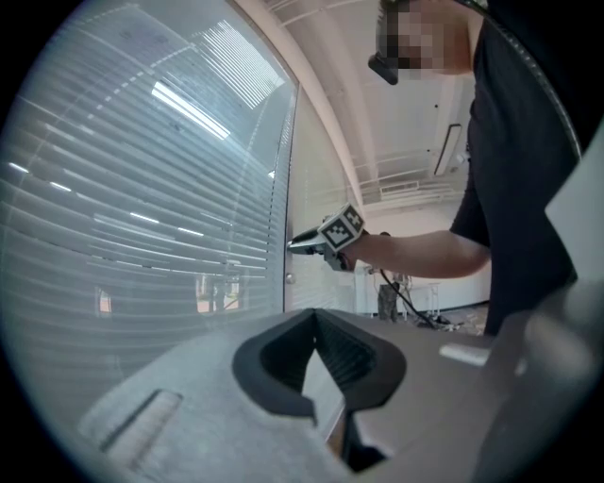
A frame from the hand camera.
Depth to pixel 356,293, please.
About 1.255 metres
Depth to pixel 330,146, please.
About 1.171 metres
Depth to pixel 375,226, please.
About 3.324 metres
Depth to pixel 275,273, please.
About 0.380 metres
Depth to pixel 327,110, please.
About 1.467 metres
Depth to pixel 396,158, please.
About 2.385 metres
